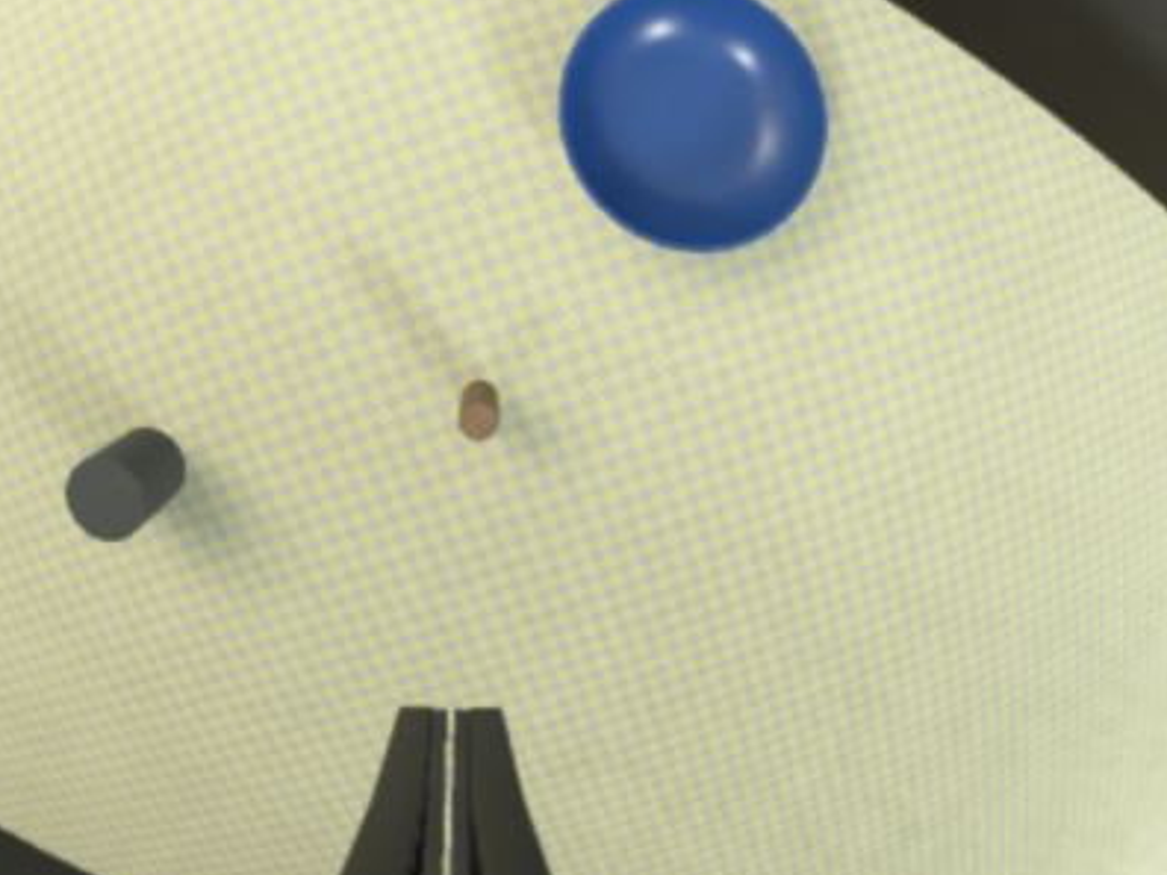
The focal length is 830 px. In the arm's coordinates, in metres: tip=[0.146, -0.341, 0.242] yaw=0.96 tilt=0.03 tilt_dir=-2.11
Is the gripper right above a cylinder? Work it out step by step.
Cylinder: pixel (478, 410)
Spot straight below the gripper: (477, 401)
Offset right in the picture ≈ 0.001 m
Offset up in the picture ≈ -0.004 m
Picture right, in the arm's axes = (cos(yaw), sin(yaw)) = (cos(0.96), sin(0.96)) = (0.574, 0.819)
Picture up, in the arm's axes = (-sin(yaw), cos(yaw)) = (-0.819, 0.574)
Move = offset right * picture right + offset up * picture up = 0.001 * (0.574, 0.819) + (-0.004) * (-0.819, 0.574) = (0.004, -0.001) m
New position = tip + move = (0.146, -0.341) + (0.004, -0.001) = (0.150, -0.342) m
Distance to move = sqrt(0.004^2 + (-0.001)^2) = 0.004 m
Lined up (within 0.02 m)? 0.004 < 0.02, so yes
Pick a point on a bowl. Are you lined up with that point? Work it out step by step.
Bowl: pixel (694, 116)
Spot straight below the gripper: (477, 401)
Offset right in the picture ≈ 0.099 m
Offset up in the picture ≈ 0.133 m
Picture right, in the arm's axes = (cos(yaw), sin(yaw)) = (cos(0.96), sin(0.96)) = (0.574, 0.819)
Picture up, in the arm's axes = (-sin(yaw), cos(yaw)) = (-0.819, 0.574)
Move = offset right * picture right + offset up * picture up = 0.099 * (0.574, 0.819) + 0.133 * (-0.819, 0.574) = (-0.052, 0.157) m
New position = tip + move = (0.146, -0.341) + (-0.052, 0.157) = (0.094, -0.184) m
Distance to move = sqrt((-0.052)^2 + 0.157^2) = 0.165 m
Lined up (within 0.02 m)? 0.165 >= 0.02, so no
